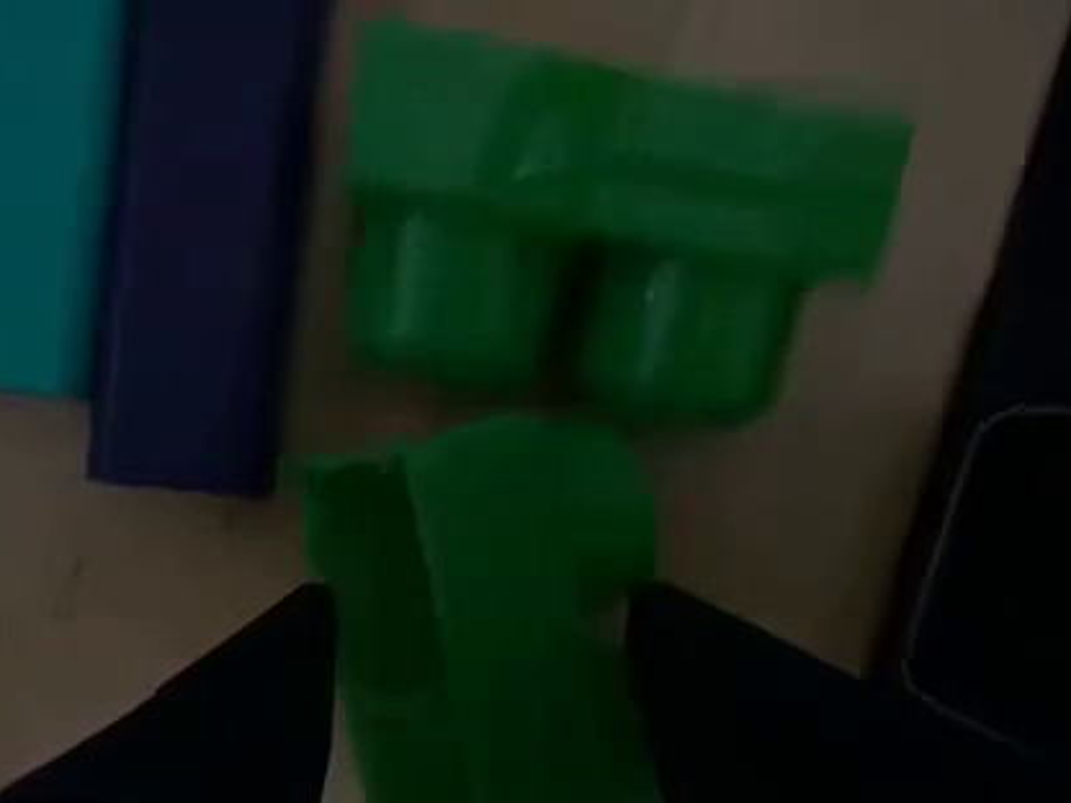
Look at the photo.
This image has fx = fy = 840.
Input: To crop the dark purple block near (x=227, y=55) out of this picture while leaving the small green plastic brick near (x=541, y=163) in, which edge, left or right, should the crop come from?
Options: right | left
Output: left
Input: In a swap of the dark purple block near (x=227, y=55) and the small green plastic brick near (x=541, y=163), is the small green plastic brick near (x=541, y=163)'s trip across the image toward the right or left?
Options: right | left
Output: left
